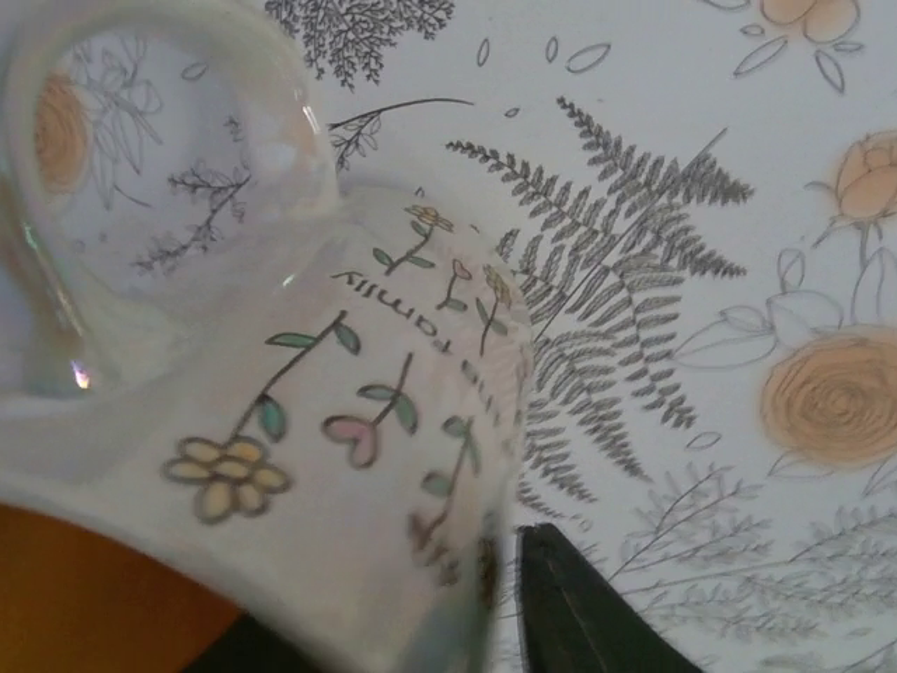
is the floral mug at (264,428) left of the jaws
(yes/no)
yes

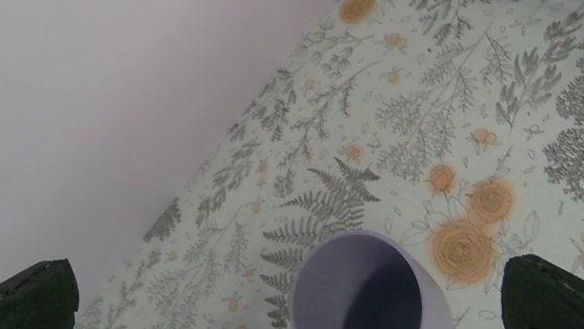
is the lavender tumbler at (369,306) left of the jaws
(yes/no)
no

